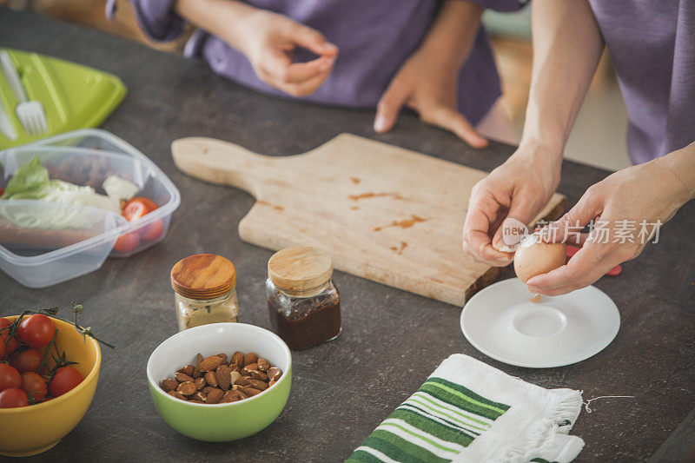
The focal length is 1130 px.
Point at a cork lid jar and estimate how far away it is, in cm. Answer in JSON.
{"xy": [204, 290], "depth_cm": 102.8}
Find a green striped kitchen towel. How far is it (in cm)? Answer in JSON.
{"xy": [477, 420], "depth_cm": 98.6}
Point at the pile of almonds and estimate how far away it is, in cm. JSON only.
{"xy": [222, 379], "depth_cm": 98.9}
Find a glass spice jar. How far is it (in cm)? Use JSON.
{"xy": [302, 297], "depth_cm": 105.9}
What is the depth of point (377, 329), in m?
1.121
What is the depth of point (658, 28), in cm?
121.5
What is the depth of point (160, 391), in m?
0.956
